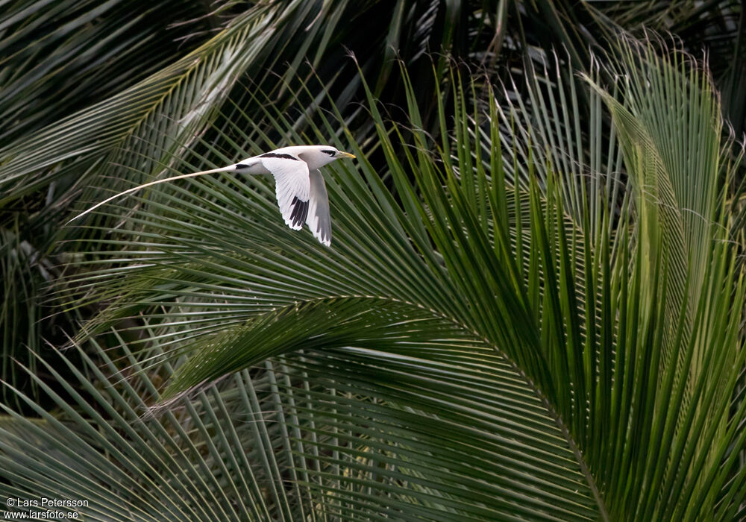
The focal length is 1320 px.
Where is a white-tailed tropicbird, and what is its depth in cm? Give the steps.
Location: (287, 180)
Edge pixels: (72, 218), (325, 185)
Size in pixels = √((325 − 72)² + (218 − 185)²) = 255 px
Physical size ≈ 65.0 cm
Depth = focal length × physical size ÷ size in pixels = 1320 × 65.0 ÷ 255 = 336.5 cm
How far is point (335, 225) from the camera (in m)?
3.40
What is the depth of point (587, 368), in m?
2.92
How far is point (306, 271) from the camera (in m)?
3.33
